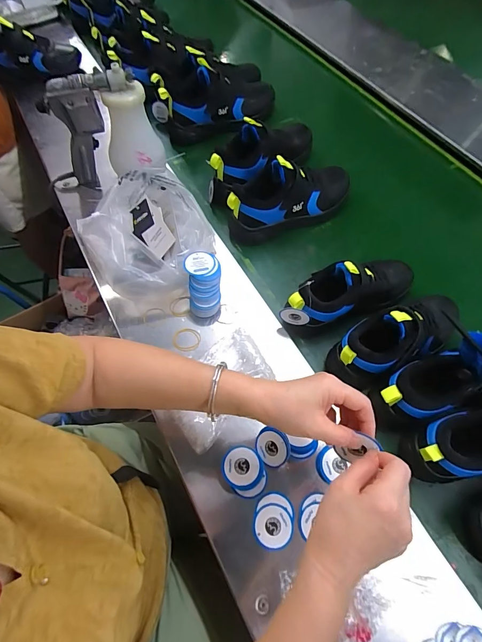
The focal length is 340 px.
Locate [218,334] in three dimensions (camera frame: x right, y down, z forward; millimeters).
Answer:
(-36, 22, 548)

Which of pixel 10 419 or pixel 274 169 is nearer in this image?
pixel 10 419

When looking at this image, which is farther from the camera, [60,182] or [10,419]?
[60,182]

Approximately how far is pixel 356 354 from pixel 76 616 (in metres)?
0.396

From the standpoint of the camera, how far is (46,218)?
104.3 centimetres

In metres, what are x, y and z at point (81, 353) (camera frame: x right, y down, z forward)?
(-0.169, 0.034, 0.358)

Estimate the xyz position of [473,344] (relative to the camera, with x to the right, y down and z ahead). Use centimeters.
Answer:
(30.8, 3.1, 44.8)

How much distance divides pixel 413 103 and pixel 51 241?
1.141m

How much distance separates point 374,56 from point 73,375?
110.4 cm

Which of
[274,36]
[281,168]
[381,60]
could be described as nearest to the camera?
[281,168]

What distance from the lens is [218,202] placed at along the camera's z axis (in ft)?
2.348

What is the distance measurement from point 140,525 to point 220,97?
85.0 centimetres

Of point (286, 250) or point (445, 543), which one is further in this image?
point (286, 250)

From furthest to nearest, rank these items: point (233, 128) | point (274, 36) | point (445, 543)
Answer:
point (274, 36)
point (233, 128)
point (445, 543)

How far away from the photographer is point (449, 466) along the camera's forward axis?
0.411 meters

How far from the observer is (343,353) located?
470 millimetres

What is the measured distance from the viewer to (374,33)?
102.3 cm

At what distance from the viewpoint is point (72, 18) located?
3.260 ft

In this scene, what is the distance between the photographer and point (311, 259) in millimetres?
655

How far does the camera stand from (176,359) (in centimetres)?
38.2

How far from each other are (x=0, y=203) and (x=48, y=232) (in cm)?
15.8

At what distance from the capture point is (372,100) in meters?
0.846

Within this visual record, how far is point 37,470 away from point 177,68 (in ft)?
2.856
